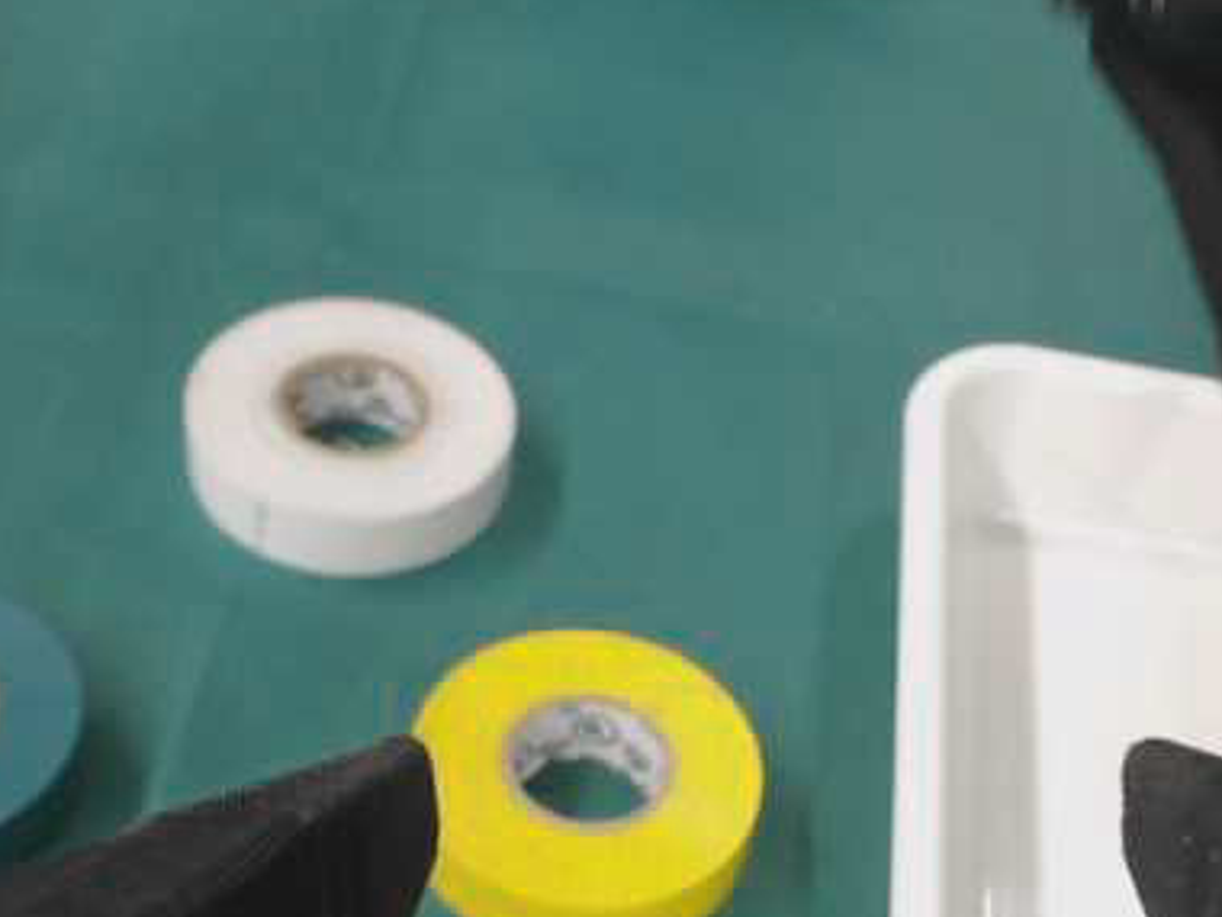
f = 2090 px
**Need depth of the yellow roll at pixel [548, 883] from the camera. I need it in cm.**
Roughly 41.7cm

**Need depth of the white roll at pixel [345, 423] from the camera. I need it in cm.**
Roughly 50.1cm

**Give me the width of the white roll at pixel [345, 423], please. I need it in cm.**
Roughly 7.2cm

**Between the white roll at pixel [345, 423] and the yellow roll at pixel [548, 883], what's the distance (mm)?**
Roughly 146mm

